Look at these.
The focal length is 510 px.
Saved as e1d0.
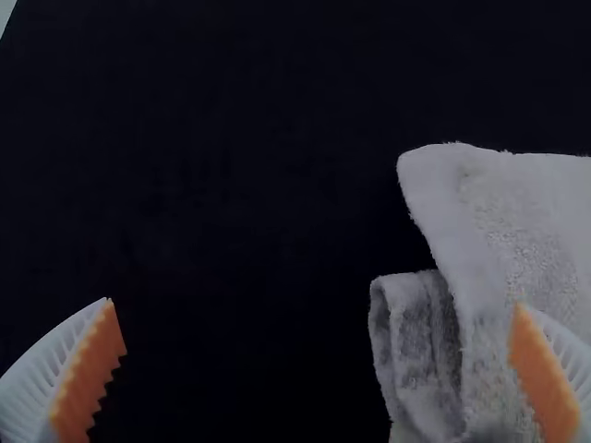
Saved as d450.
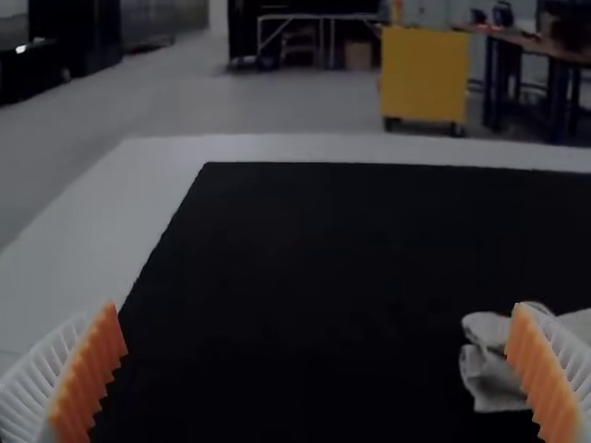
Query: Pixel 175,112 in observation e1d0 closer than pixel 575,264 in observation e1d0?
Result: No.
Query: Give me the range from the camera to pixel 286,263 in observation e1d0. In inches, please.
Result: Roughly 7.2 inches from the viewpoint.
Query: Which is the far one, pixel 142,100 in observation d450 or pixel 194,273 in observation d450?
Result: pixel 142,100 in observation d450
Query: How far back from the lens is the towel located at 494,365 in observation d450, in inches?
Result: Depth: 15.2 inches.
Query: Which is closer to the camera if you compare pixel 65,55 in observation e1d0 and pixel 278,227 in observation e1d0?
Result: Pixel 278,227 in observation e1d0, it seems.
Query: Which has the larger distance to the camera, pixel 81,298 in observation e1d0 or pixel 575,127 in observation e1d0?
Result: My answer is pixel 575,127 in observation e1d0.
